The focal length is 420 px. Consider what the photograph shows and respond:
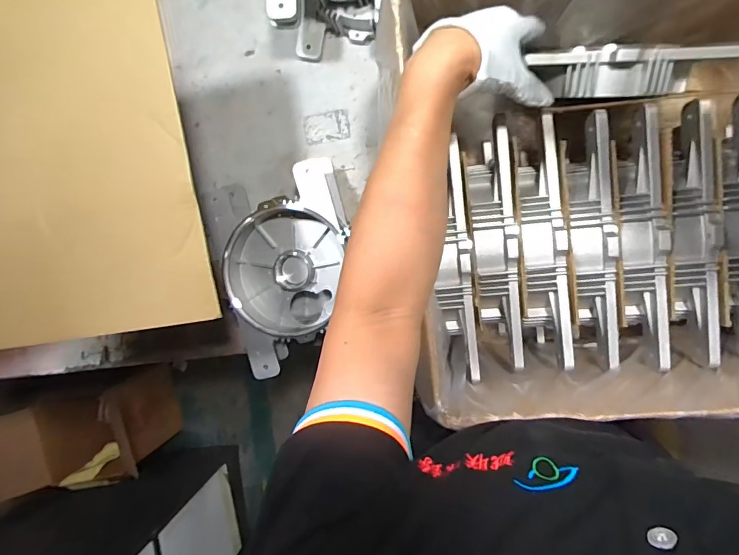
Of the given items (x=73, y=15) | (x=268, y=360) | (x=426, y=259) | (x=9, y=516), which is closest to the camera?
(x=426, y=259)

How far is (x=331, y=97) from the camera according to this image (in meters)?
0.65

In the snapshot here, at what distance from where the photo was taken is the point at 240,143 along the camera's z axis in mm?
682

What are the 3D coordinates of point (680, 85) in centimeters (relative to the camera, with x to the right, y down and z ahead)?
(33.7, -20.8, 43.6)

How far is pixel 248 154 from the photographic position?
26.74 inches

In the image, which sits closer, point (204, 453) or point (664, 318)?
point (664, 318)

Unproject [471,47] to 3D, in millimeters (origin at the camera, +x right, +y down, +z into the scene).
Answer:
(76, -170, 307)

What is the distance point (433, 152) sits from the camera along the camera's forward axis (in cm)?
32.3

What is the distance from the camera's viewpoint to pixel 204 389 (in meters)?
1.47

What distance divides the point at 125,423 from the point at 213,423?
331 millimetres

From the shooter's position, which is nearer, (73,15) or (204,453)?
(73,15)

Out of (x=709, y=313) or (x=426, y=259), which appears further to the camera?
(x=709, y=313)

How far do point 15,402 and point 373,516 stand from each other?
4.643ft

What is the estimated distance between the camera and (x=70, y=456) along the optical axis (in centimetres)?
137.7

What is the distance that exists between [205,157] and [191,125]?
5.3 cm

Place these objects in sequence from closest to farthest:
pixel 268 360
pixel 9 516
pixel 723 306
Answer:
pixel 723 306 < pixel 268 360 < pixel 9 516

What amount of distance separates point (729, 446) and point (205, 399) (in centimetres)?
178.3

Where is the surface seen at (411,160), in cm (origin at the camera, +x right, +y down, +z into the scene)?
(3.2, -8.7, 31.3)

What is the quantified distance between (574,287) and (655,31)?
0.38 m

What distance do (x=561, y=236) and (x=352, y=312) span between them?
9.59 inches

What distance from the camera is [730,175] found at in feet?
1.36

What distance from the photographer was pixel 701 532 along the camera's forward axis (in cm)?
19.3

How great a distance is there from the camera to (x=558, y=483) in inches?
9.02
